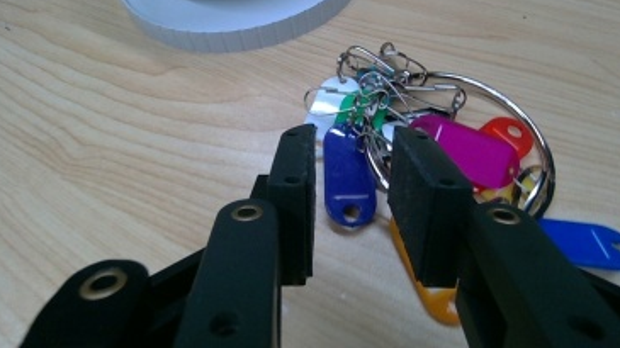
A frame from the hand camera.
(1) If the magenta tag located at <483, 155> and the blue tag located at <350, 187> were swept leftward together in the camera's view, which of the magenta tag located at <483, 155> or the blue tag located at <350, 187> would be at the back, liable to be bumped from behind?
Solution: The magenta tag
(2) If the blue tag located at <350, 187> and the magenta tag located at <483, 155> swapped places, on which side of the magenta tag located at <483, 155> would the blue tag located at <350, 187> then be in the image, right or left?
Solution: Right
